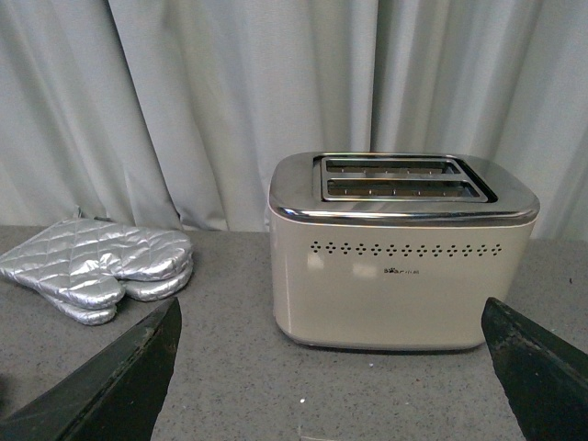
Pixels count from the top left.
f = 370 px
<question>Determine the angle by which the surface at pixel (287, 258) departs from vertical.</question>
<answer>approximately 1 degree</answer>
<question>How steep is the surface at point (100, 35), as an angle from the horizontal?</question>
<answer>approximately 87 degrees</answer>
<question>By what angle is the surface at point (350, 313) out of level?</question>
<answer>approximately 89 degrees</answer>
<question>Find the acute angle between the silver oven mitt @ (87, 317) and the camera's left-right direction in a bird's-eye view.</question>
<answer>approximately 12 degrees</answer>
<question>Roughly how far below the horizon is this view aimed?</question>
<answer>approximately 30 degrees</answer>
